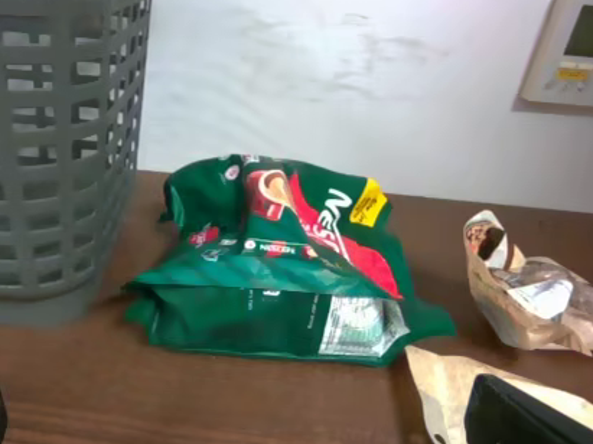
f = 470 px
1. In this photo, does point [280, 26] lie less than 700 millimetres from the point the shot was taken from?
yes
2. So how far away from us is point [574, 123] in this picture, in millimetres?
approx. 624 millimetres
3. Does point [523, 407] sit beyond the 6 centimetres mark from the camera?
yes
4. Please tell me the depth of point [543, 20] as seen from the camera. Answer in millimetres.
approx. 559 millimetres
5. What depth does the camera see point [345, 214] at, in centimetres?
approx. 44.5 centimetres
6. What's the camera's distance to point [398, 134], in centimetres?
approx. 61.4 centimetres
